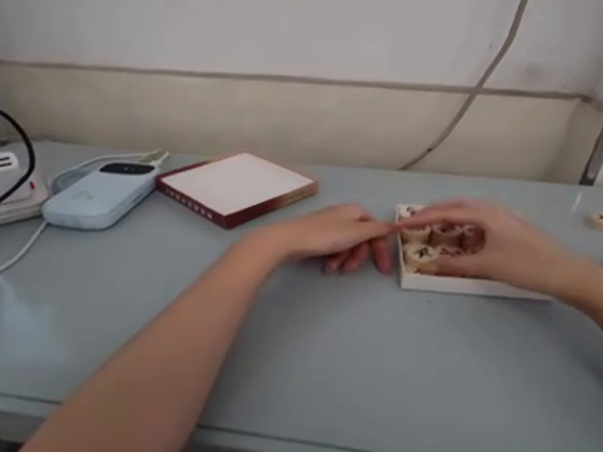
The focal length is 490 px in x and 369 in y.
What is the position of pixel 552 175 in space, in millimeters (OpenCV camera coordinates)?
(324, -85, 610)

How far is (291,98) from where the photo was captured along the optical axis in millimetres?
600

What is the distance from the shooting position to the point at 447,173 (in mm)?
619

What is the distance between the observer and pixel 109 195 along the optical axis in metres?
0.47

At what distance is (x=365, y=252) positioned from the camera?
1.370 feet

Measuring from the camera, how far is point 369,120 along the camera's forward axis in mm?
595

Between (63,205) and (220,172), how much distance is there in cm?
15.4

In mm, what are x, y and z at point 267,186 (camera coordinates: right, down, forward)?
(-33, -53, 489)

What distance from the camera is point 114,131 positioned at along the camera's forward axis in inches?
26.30

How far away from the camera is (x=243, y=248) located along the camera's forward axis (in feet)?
1.14

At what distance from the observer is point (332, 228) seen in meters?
0.37

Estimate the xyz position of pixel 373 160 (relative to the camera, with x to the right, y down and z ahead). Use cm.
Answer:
(9.4, -11.2, 61.9)

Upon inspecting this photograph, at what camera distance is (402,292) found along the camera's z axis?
394mm

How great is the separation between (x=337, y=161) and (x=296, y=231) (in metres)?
0.29
